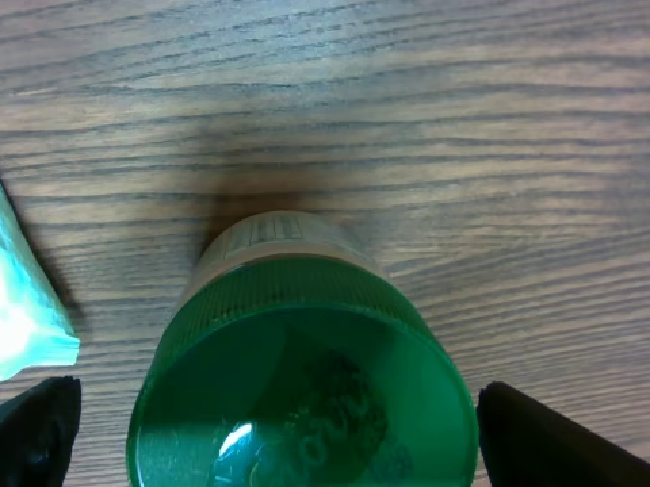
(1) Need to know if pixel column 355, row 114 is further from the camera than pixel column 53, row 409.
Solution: Yes.
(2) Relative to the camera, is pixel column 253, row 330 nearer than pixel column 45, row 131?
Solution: Yes.
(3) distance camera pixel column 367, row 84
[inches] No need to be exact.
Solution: 6 inches.
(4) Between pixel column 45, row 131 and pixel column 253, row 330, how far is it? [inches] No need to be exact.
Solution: 4 inches.
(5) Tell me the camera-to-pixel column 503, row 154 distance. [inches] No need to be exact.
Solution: 6 inches.
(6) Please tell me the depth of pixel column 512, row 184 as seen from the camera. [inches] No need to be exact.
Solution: 6 inches.
